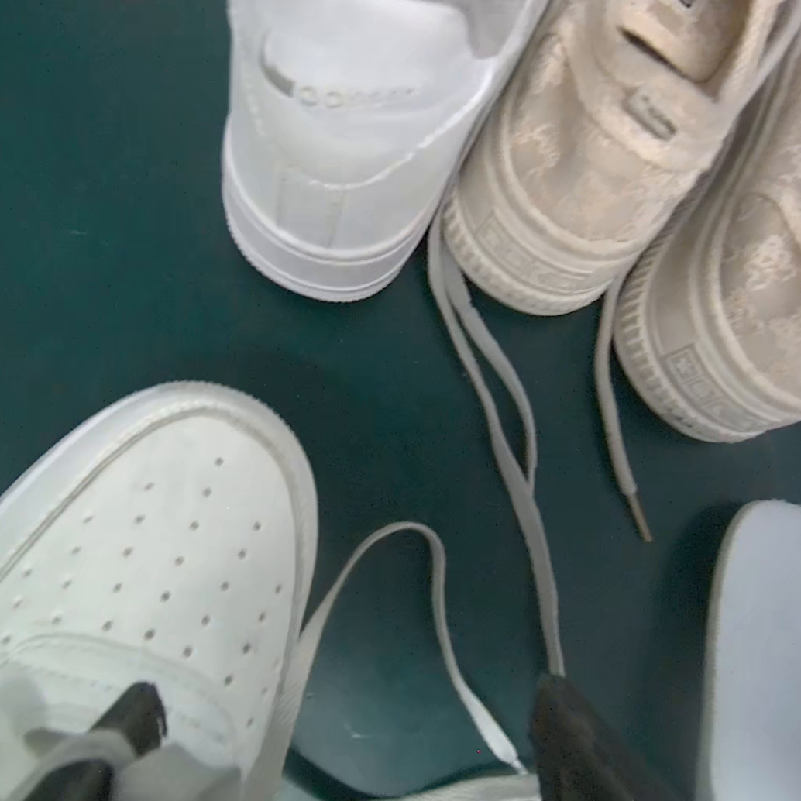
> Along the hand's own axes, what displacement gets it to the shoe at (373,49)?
right 0.7 centimeters, then up 10.3 centimeters, then forward 6.0 centimeters
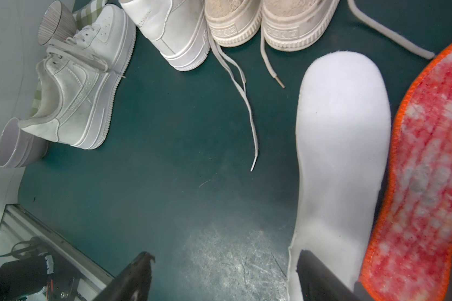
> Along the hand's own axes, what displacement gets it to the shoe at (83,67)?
left 24.3 centimeters, then up 8.2 centimeters, then forward 29.4 centimeters
